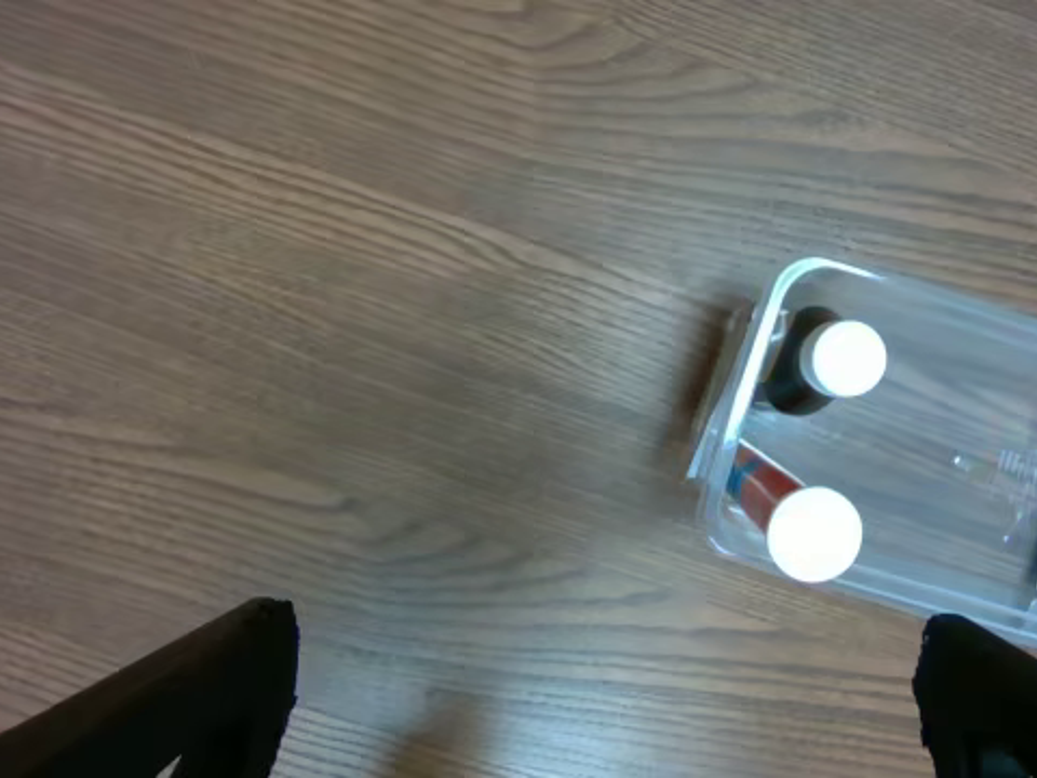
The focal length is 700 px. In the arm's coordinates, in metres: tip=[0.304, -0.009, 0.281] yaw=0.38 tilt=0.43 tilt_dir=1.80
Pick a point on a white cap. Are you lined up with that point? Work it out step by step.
White cap: pixel (815, 521)
Going straight down, the gripper lands at: (567, 435)
Offset right in the image ≈ 0.086 m
Offset up in the image ≈ -0.017 m
Image right, in the arm's axes = (cos(yaw), sin(yaw)) = (cos(0.38), sin(0.38)) = (0.929, 0.371)
Image up, in the arm's axes = (-sin(yaw), cos(yaw)) = (-0.371, 0.929)
Move = offset right * image right + offset up * image up = 0.086 * (0.929, 0.371) + (-0.017) * (-0.371, 0.929) = (0.086, 0.016) m
Target = tip + move = (0.304, -0.009) + (0.086, 0.016) = (0.390, 0.007) m
Length of the move = sqrt(0.086^2 + 0.016^2) = 0.087 m
Lined up (within 0.02 m)? 0.087 >= 0.02, so no
